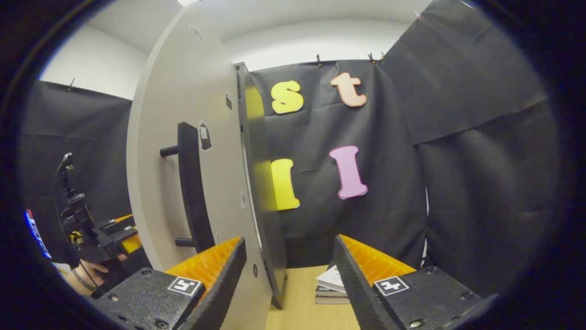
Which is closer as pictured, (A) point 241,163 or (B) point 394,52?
(A) point 241,163

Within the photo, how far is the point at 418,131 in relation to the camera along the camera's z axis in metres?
0.754

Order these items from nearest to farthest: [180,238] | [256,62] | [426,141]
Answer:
[180,238], [426,141], [256,62]

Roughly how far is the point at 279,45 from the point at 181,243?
1477 mm

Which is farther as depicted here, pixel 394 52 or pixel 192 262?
pixel 394 52

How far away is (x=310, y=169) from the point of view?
0.943 meters

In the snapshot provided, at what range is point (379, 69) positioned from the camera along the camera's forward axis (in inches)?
35.51

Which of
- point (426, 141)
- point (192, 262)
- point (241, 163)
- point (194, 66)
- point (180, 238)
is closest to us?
point (192, 262)

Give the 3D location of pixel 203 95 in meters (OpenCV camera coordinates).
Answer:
(-0.156, -0.138, 0.269)

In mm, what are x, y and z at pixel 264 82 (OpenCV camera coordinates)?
(-181, -609, 1065)

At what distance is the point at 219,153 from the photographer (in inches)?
12.60

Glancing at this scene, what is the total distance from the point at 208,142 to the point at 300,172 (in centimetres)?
70.1

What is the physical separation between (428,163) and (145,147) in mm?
1013

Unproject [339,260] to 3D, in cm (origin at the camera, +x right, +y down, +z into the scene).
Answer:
(3.7, 8.4, 12.0)

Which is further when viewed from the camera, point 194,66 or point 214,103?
point 214,103

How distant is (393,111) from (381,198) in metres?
0.540

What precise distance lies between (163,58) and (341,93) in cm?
98.5

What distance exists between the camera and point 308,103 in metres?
1.008

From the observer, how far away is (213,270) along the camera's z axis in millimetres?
87

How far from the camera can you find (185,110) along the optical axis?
0.204 metres

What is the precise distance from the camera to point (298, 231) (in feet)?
2.938

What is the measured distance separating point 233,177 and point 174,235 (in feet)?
0.826

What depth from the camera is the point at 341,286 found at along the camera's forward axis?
1.586 feet
